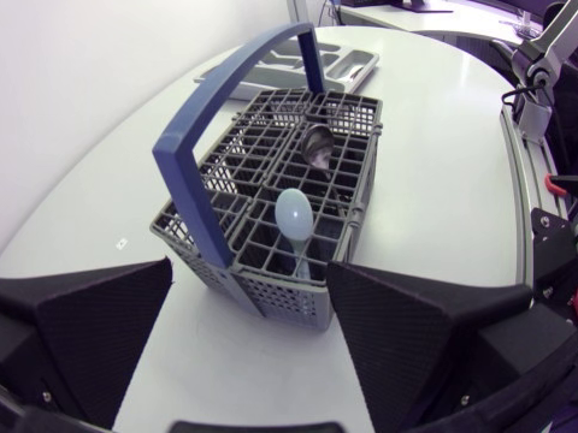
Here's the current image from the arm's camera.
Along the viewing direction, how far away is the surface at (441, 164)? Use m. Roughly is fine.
Around 0.35 meters
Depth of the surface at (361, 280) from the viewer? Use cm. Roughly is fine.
Around 8 centimeters
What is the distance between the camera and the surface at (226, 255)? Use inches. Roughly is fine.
Around 6 inches
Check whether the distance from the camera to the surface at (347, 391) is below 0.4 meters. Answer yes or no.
Yes
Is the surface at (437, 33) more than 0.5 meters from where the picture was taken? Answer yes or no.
Yes
